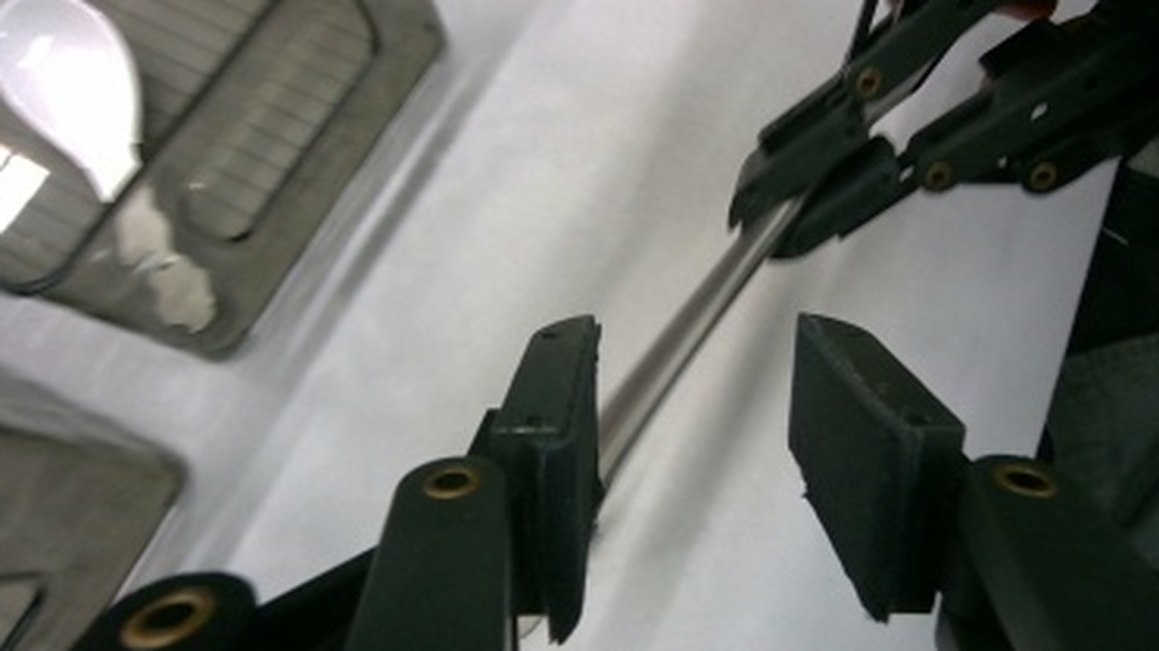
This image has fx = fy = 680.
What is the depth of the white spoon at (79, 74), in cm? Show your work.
True size ~ 4.4 cm
Edges: (29, 126), (119, 35)
Size in the image = sqrt((119 - 29)**2 + (126 - 35)**2) = 128 px
Depth = focal length * true size / size in the image = 680 * 4.4 / 128 = 23.4 cm
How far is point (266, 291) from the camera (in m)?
0.23
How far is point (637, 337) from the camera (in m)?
0.23
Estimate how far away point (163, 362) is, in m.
0.23
